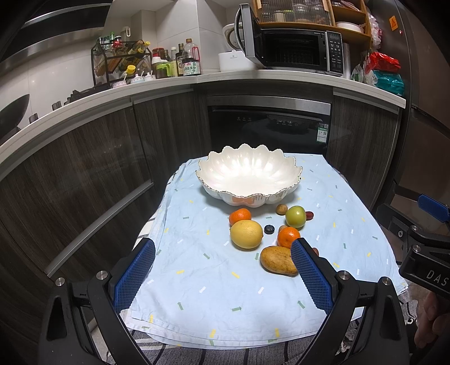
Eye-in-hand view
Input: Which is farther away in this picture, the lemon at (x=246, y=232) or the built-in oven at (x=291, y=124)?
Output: built-in oven
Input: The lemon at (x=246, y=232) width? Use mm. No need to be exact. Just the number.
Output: 59
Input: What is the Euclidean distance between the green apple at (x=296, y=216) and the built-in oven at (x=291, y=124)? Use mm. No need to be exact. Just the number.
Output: 490
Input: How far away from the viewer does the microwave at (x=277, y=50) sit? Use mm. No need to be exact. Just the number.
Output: 638
